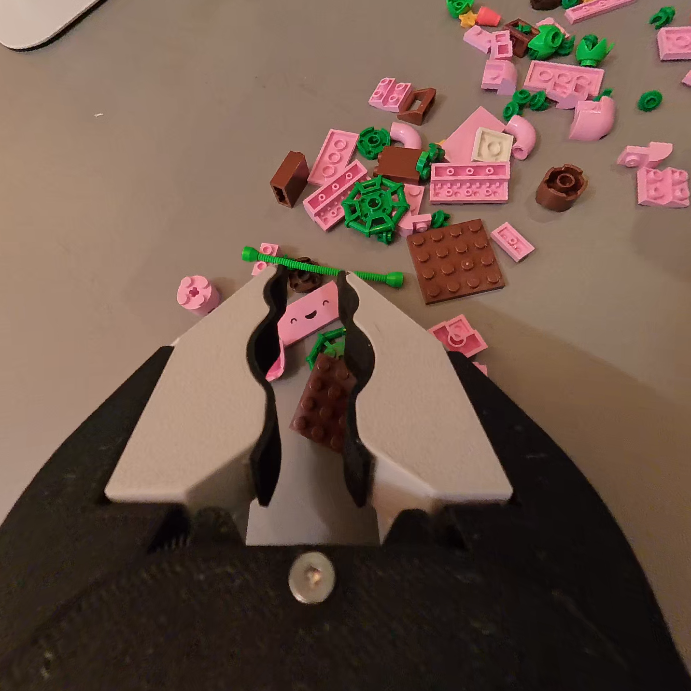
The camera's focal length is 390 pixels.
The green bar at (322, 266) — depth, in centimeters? 16.2 cm, roughly.
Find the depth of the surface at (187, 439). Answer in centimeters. It's about 7.3 cm away.
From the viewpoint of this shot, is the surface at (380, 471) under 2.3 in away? No.
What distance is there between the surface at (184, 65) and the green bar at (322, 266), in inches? The distance is about 6.6 in.
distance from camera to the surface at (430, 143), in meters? It's about 0.166 m away.
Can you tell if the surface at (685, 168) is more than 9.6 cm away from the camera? Yes.
